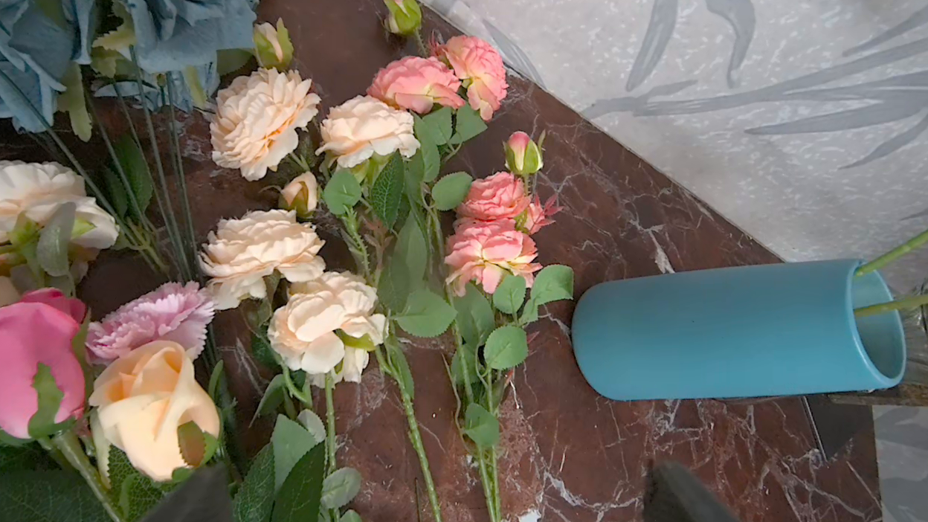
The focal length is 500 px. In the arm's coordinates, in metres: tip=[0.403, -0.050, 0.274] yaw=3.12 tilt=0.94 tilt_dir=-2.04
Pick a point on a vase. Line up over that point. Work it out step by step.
Vase: at (731, 330)
Where the gripper would land: (229, 430)
Gap right in the image ~ 0.290 m
Gap up in the image ~ 0.056 m
Image right, in the arm's axes = (cos(yaw), sin(yaw)) = (cos(3.12), sin(3.12)) = (-1.000, 0.022)
Image up, in the arm's axes = (-sin(yaw), cos(yaw)) = (-0.022, -1.000)
Move = gap right * image right + gap up * image up = 0.290 * (-1.000, 0.022) + 0.056 * (-0.022, -1.000) = (-0.291, -0.050) m
Goal = tip + move = (0.403, -0.050) + (-0.291, -0.050) = (0.112, -0.100) m
Length of the move = sqrt((-0.291)**2 + (-0.050)**2) = 0.295 m
Lined up before moving (within 0.02 m)? 0.295 >= 0.02, so no
